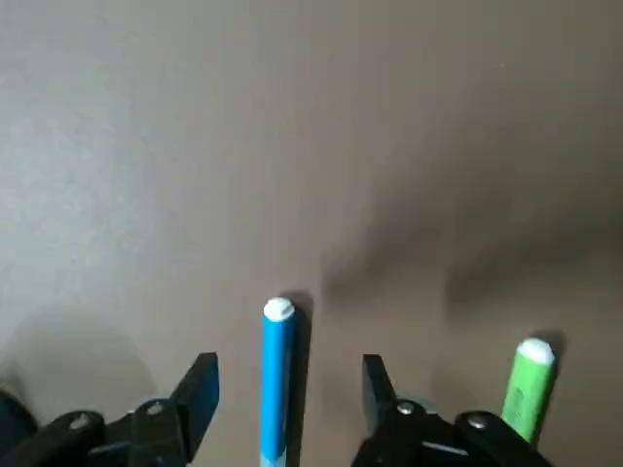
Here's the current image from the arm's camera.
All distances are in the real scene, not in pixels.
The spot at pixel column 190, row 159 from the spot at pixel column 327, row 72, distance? 0.072 m
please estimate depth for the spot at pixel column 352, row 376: 0.201 m
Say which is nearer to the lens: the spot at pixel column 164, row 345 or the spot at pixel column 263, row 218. the spot at pixel column 263, row 218
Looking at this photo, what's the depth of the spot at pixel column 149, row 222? 0.184 m
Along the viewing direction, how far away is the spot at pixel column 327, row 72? 0.154 m
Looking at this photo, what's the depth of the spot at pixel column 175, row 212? 0.181 m
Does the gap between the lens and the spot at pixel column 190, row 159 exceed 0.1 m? yes
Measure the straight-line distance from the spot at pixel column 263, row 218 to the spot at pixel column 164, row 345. 0.095 m
